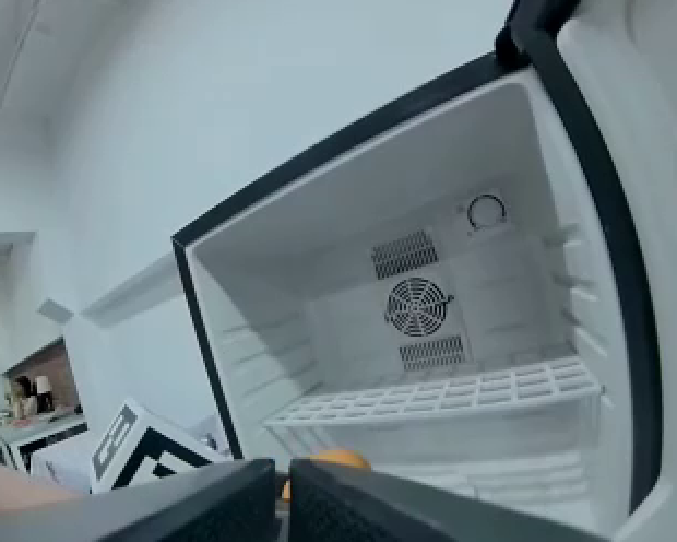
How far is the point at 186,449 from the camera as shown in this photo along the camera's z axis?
175mm

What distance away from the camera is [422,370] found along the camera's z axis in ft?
1.524

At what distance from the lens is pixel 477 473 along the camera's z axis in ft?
1.331

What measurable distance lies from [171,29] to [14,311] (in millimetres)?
3489

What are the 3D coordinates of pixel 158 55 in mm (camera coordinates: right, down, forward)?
(-829, -1090, 1329)

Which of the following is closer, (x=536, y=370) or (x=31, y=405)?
(x=536, y=370)

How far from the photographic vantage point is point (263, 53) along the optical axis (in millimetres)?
1070

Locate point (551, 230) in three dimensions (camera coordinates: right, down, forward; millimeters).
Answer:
(202, -40, 298)

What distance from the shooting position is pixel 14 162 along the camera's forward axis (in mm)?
1685

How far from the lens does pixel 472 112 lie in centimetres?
24.2

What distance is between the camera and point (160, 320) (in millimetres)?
1555

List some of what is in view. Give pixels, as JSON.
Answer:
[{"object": "fruit", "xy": [333, 457]}]

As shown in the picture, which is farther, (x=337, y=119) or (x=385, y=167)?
(x=337, y=119)

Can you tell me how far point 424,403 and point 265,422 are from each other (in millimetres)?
196

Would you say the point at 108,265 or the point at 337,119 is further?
the point at 108,265

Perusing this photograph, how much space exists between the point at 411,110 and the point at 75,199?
2379 millimetres

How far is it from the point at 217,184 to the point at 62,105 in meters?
1.978

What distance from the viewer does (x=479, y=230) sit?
1.396 feet
